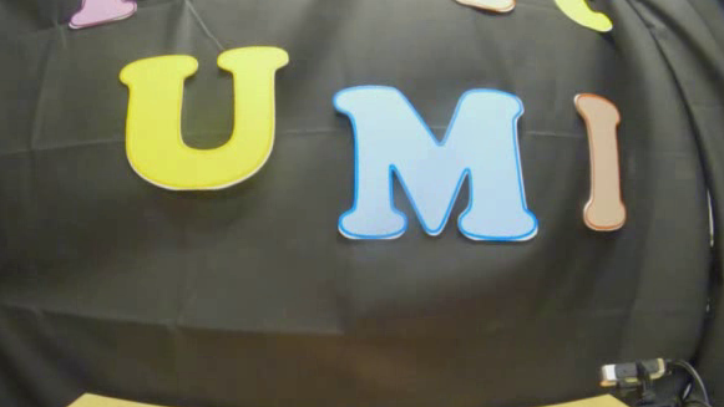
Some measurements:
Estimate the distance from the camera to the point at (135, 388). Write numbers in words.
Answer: six hundred fifty-nine millimetres
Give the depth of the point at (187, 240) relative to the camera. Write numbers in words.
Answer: seven hundred twenty-eight millimetres
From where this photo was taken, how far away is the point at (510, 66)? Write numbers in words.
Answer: eight hundred eighty-seven millimetres
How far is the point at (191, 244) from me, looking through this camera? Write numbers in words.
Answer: seven hundred twenty-seven millimetres
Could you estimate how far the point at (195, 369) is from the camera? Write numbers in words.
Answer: six hundred eighty-two millimetres
